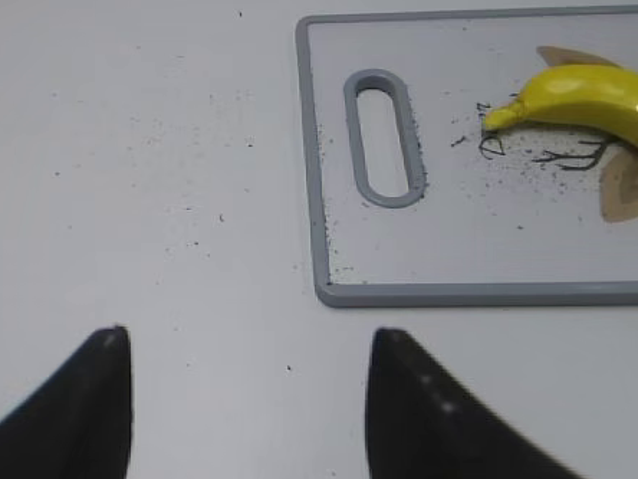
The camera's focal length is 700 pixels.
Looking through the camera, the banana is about 400 mm away.
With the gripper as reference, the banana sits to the right.
